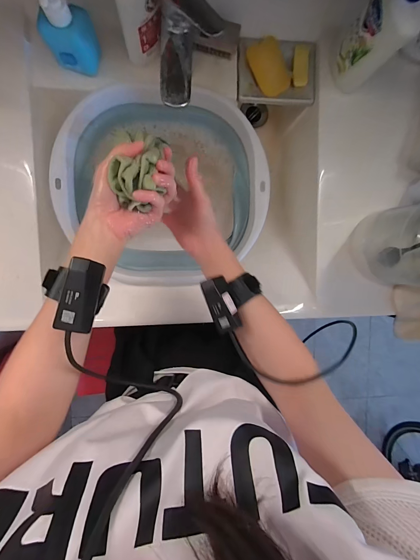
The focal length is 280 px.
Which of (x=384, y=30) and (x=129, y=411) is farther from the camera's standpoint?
(x=384, y=30)

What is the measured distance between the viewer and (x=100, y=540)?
14.5 centimetres

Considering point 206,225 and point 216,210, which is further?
point 216,210

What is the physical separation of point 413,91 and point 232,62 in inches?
13.20

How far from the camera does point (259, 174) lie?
48.6cm

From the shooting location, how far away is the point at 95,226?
30.7 cm

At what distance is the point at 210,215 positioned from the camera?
0.384 metres

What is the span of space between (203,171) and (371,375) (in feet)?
4.245

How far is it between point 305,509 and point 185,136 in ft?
1.830

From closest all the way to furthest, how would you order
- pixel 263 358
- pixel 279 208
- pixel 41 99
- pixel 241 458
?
pixel 241 458 → pixel 263 358 → pixel 41 99 → pixel 279 208

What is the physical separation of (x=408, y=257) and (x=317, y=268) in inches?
5.64

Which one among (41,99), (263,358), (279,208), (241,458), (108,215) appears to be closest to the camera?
(241,458)

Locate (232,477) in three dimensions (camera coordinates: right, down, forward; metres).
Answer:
(0.015, 0.134, 0.191)

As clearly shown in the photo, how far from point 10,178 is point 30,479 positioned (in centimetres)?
47.9

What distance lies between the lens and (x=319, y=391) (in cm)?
31.1

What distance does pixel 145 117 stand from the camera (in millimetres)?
509

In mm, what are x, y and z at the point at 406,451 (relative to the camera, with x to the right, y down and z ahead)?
(1093, 954, 1565)

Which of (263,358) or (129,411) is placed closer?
(129,411)

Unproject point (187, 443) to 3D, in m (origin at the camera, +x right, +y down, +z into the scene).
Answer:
(-0.016, 0.118, 0.202)

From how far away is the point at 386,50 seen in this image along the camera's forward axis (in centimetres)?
38.7

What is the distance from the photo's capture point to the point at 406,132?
512mm

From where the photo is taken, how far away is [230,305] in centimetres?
34.3

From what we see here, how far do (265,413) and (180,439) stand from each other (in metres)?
0.176
